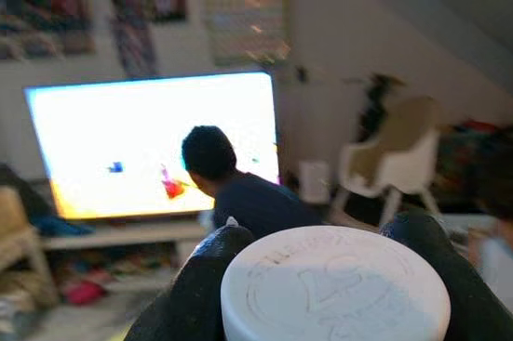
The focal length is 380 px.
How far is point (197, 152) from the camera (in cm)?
110.3
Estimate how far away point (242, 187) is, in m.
1.076
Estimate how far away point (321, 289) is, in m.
0.062
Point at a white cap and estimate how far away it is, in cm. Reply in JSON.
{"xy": [336, 311], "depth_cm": 5.9}
